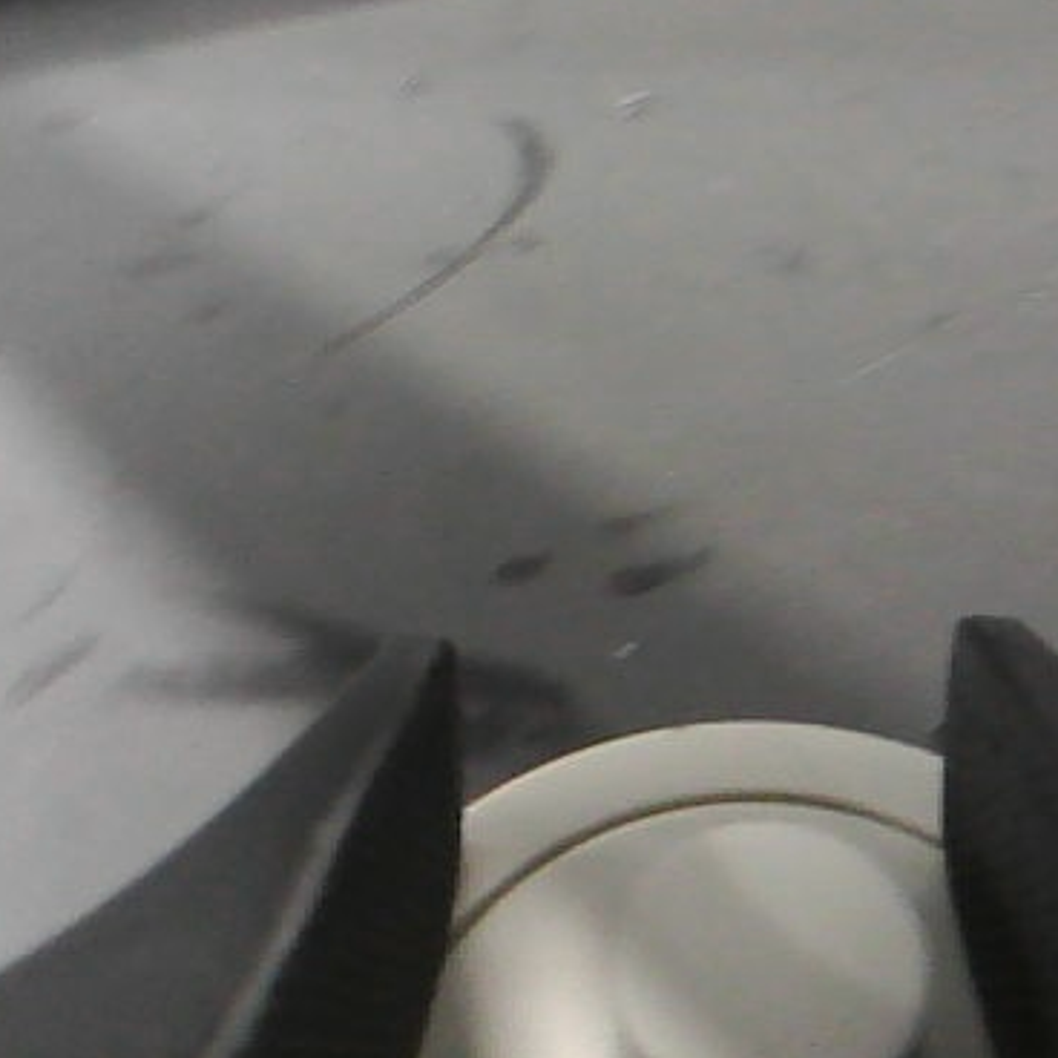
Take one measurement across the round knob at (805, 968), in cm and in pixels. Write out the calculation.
True span ≈ 2.0 cm
Edges: (619, 968), (927, 968)
Apparent span = 927 − 619 = 308 px
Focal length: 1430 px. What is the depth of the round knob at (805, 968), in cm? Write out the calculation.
Depth = focal length × true span ÷ apparent span = 1430 × 2.0 ÷ 308 = 9.3 cm
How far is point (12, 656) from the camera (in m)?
0.27
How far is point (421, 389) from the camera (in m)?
0.35
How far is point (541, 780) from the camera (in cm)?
13.4
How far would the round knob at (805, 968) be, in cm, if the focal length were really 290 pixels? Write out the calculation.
Depth = focal length × true span ÷ apparent span = 290 × 2.0 ÷ 308 = 1.9 cm
